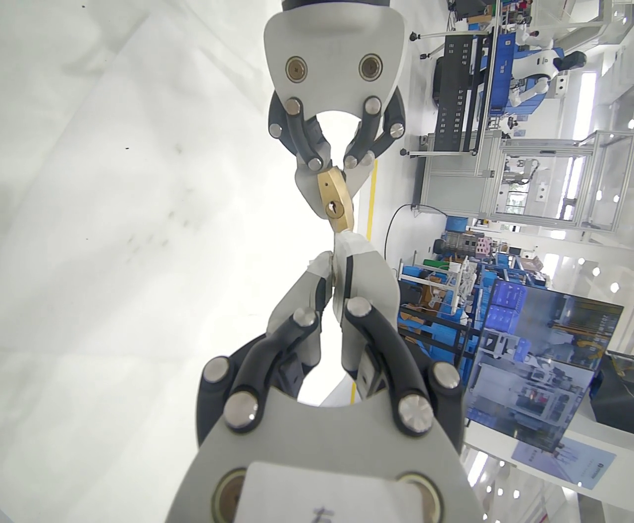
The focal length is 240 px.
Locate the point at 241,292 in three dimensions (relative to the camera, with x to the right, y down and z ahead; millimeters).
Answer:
(-108, 61, 326)

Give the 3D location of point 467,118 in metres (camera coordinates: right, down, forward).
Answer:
(1.462, -1.301, 2.265)

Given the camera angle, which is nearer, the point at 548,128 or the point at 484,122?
the point at 484,122

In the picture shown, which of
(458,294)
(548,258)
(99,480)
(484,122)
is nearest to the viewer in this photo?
(99,480)

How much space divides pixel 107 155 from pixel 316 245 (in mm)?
318

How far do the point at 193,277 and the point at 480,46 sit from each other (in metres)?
3.041

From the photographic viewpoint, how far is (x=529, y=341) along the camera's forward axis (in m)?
1.703

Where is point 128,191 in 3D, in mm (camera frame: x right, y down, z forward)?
(-171, -52, 200)

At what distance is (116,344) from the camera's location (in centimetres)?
21.6

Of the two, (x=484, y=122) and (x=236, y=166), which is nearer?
(x=236, y=166)

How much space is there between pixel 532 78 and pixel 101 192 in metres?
3.618

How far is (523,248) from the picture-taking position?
502.2 cm

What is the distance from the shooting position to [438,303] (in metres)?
3.193

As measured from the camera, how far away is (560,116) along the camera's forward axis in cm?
487.2

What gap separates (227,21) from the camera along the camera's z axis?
231 mm

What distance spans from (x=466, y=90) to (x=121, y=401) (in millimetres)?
3013

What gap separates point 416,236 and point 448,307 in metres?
1.198

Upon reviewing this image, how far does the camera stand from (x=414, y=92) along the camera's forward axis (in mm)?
2548

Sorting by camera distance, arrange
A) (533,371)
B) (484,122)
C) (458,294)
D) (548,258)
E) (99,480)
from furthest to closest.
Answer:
(548,258) > (458,294) > (484,122) > (533,371) > (99,480)

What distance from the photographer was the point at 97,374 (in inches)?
8.11

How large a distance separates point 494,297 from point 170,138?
224.1 centimetres

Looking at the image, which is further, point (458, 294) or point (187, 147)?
point (458, 294)

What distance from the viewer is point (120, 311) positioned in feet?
0.701
